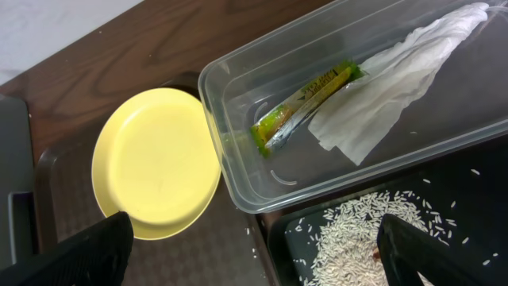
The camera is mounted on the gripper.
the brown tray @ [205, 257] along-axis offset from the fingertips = 14 cm.
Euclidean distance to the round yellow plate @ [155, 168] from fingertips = 27 cm.
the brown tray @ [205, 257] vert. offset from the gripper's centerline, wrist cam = 17 cm down.
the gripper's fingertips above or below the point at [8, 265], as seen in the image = Above.
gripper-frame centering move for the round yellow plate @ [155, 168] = 12 cm left, 10 cm down.
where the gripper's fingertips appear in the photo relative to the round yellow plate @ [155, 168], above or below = Below.
